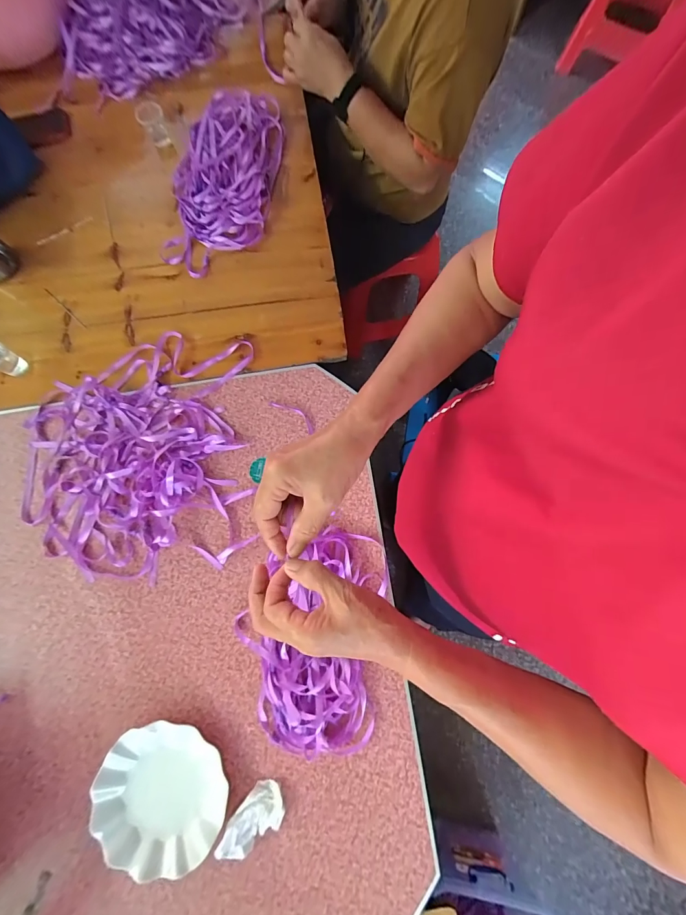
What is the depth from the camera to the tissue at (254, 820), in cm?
51.0
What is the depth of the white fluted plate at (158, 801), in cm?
51.9
